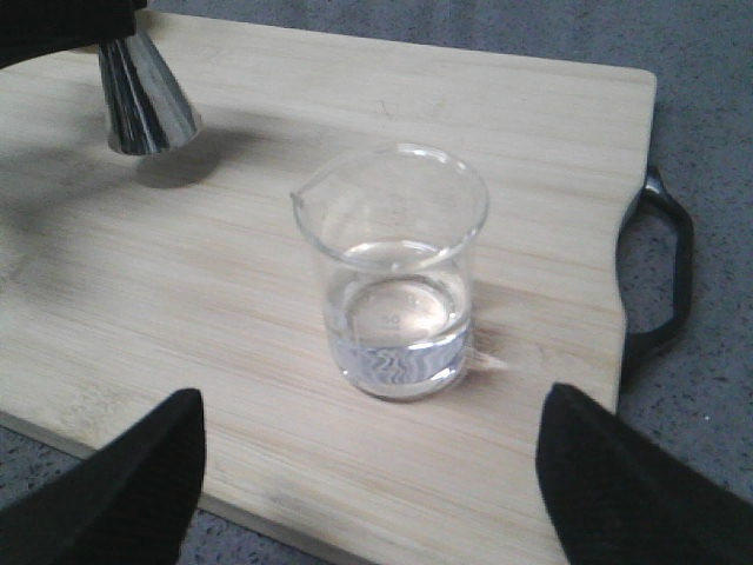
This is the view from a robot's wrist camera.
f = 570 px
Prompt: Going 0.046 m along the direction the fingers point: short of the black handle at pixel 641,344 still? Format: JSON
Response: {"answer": true}

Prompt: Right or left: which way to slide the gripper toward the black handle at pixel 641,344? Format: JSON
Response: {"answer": "right"}

